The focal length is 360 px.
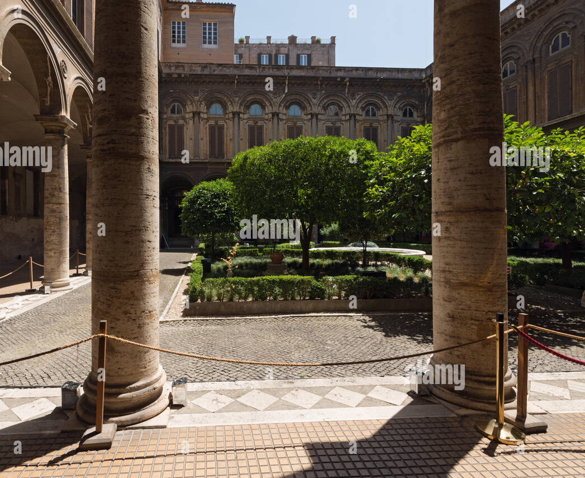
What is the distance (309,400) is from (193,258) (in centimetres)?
2051

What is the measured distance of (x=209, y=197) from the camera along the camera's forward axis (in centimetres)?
1786

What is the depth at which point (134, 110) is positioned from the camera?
13.1 feet

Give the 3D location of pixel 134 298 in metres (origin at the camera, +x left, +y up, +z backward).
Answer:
(1.78, -0.67, -3.96)

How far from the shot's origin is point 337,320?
9.32m

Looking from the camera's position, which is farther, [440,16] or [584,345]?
[584,345]

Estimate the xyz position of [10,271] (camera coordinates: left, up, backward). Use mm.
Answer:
(14845, -1701, -18120)

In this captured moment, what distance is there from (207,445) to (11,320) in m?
7.73

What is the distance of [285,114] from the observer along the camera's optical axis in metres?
35.7

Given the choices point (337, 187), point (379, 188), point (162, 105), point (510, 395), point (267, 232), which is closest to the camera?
point (510, 395)

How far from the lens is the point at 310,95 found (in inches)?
1413

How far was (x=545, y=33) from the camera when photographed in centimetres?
2603

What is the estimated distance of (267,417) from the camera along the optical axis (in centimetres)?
416

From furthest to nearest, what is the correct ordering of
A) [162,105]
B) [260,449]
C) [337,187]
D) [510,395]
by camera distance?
[162,105] > [337,187] > [510,395] > [260,449]

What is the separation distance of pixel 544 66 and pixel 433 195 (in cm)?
2868

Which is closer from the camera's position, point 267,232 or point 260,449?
point 260,449

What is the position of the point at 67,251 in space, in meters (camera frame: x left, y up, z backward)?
(8.01, -0.44, -12.44)

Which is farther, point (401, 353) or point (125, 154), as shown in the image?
point (401, 353)

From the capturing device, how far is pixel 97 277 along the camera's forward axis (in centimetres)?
398

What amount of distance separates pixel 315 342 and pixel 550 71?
28.3 m

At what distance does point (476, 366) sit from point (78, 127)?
867 inches

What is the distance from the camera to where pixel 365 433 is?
3842 mm

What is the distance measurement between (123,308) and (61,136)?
11.6 metres
